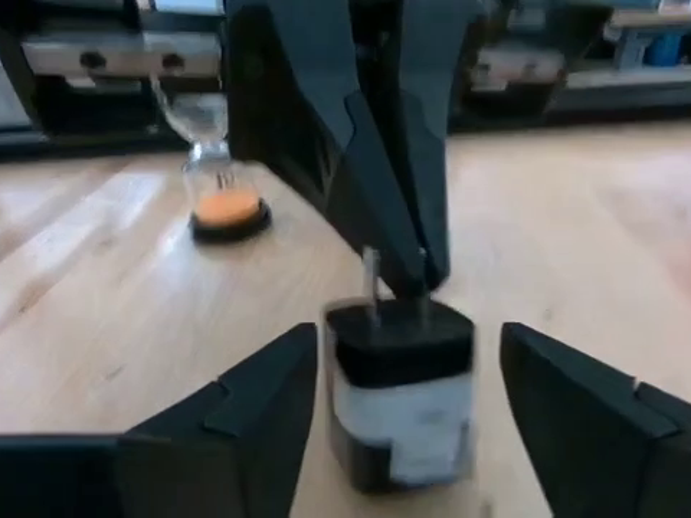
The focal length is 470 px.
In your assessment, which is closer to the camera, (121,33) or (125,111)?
(121,33)

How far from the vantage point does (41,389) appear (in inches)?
6.81

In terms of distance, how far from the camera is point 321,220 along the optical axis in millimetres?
271

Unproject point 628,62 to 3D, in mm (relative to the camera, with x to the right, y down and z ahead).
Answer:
(1132, -786, 1820)

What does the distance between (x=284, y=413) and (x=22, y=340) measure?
17.5 cm

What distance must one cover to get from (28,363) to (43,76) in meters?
0.113

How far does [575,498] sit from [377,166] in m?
0.080

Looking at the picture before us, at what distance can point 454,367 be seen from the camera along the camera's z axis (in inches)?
3.83

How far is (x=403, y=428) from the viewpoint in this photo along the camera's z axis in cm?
10.1

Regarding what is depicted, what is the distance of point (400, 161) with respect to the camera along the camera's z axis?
121 millimetres

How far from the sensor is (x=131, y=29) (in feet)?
0.431

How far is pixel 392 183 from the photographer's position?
0.115 metres

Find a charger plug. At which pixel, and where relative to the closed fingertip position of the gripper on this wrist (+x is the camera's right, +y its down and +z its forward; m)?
(398, 389), offset (-0.004, 0.008, -0.012)

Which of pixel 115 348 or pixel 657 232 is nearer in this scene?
pixel 115 348

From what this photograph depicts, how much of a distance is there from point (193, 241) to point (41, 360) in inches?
3.89

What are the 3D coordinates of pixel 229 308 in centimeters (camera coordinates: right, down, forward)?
(-5.0, 2.2, 20.6)

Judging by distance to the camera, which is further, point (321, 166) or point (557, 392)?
point (321, 166)

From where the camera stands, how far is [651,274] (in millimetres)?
197
